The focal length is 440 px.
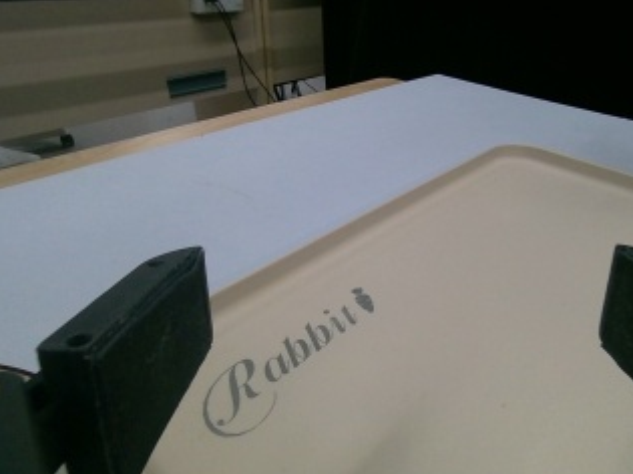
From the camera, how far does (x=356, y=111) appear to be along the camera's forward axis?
1.639 ft

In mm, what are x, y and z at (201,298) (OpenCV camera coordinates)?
(-23, 12, 91)

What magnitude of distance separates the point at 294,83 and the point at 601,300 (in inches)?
64.15

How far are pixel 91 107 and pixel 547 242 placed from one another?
1.324 meters

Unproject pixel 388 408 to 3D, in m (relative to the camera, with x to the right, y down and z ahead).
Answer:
(0.030, 0.070, 0.175)

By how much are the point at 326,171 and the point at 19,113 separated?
114.3 cm

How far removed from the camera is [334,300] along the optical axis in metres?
0.231

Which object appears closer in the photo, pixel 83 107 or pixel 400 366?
pixel 400 366

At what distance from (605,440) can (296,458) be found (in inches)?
4.70

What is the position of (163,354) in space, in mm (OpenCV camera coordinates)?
(-26, 20, 78)

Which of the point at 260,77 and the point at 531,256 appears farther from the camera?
the point at 260,77

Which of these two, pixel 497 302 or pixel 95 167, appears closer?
pixel 497 302

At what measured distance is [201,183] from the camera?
35.2 cm

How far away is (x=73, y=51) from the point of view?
1189mm

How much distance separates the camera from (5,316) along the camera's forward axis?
0.233 m

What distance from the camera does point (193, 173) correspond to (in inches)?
14.49

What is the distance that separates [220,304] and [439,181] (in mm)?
192

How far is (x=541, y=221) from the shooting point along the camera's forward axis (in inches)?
11.51

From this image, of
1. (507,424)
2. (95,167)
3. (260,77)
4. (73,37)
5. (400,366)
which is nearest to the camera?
(507,424)

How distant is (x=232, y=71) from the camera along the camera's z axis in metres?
1.497

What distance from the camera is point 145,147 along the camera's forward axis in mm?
464

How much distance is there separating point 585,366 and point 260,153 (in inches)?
12.06

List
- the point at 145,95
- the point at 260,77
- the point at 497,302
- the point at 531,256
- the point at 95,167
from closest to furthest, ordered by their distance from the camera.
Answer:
1. the point at 497,302
2. the point at 531,256
3. the point at 95,167
4. the point at 145,95
5. the point at 260,77
